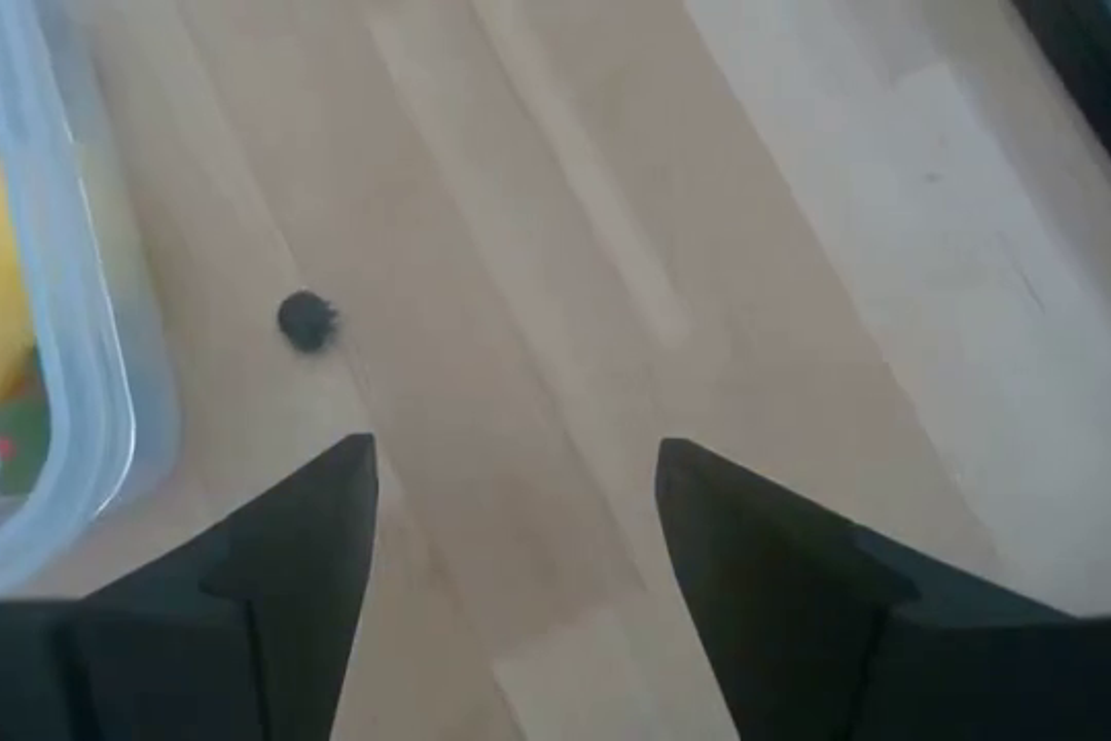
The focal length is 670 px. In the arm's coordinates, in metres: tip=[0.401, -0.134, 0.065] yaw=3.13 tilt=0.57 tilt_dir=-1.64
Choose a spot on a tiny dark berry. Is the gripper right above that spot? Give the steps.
Tiny dark berry: pixel (307, 320)
Where the gripper would land: (484, 494)
Error right in the image ~ -0.049 m
Error up in the image ~ 0.046 m
Image right, in the arm's axes = (cos(yaw), sin(yaw)) = (cos(3.13), sin(3.13)) = (-1.000, 0.012)
Image up, in the arm's axes = (-sin(yaw), cos(yaw)) = (-0.012, -1.000)
Move = error right * image right + error up * image up = -0.049 * (-1.000, 0.012) + 0.046 * (-0.012, -1.000) = (0.048, -0.047) m
New position = tip + move = (0.401, -0.134) + (0.048, -0.047) = (0.449, -0.181) m
Length of the move = sqrt(0.048**2 + (-0.047)**2) = 0.067 m
Lined up (within 0.02 m)? 0.067 >= 0.02, so no
